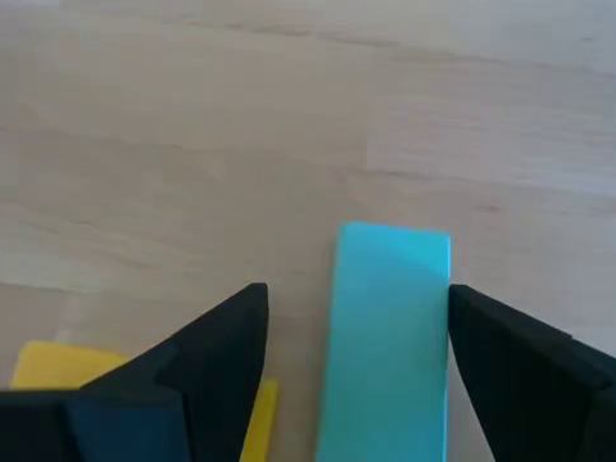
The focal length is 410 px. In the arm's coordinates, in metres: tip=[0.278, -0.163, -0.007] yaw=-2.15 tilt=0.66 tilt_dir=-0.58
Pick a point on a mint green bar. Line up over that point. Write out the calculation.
Mint green bar: pixel (384, 333)
Where the gripper would land: (364, 296)
Error right in the image ≈ 0.004 m
Error up in the image ≈ -0.010 m
Image right, in the arm's axes = (cos(yaw), sin(yaw)) = (cos(-2.15), sin(-2.15)) = (-0.547, -0.837)
Image up, in the arm's axes = (-sin(yaw), cos(yaw)) = (0.837, -0.547)
Move = error right * image right + error up * image up = 0.004 * (-0.547, -0.837) + (-0.010) * (0.837, -0.547) = (-0.011, 0.002) m
New position = tip + move = (0.278, -0.163) + (-0.011, 0.002) = (0.267, -0.161) m
Distance to move = sqrt((-0.011)^2 + 0.002^2) = 0.011 m
Already lined up (within 0.02 m)? 0.011 < 0.02, so yes
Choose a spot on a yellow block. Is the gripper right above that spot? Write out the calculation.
Yellow block: pixel (57, 366)
Where the gripper would land: (364, 296)
Error right in the image ≈ -0.078 m
Error up in the image ≈ -0.018 m
Image right, in the arm's axes = (cos(yaw), sin(yaw)) = (cos(-2.15), sin(-2.15)) = (-0.547, -0.837)
Image up, in the arm's axes = (-sin(yaw), cos(yaw)) = (0.837, -0.547)
Move = error right * image right + error up * image up = -0.078 * (-0.547, -0.837) + (-0.018) * (0.837, -0.547) = (0.028, 0.075) m
New position = tip + move = (0.278, -0.163) + (0.028, 0.075) = (0.306, -0.088) m
Distance to move = sqrt(0.028^2 + 0.075^2) = 0.080 m
Lined up (within 0.02 m)? 0.080 >= 0.02, so no
